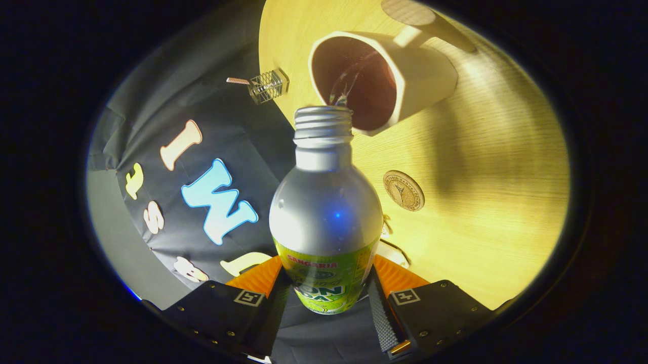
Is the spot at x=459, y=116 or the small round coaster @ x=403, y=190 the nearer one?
the spot at x=459, y=116

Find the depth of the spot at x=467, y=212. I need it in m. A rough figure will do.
roughly 0.21 m

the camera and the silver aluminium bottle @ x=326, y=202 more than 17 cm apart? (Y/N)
N

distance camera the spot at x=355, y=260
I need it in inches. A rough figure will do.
roughly 3 in

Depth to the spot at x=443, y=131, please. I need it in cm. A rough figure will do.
roughly 17 cm

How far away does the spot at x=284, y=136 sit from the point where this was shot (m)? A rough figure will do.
roughly 0.65 m

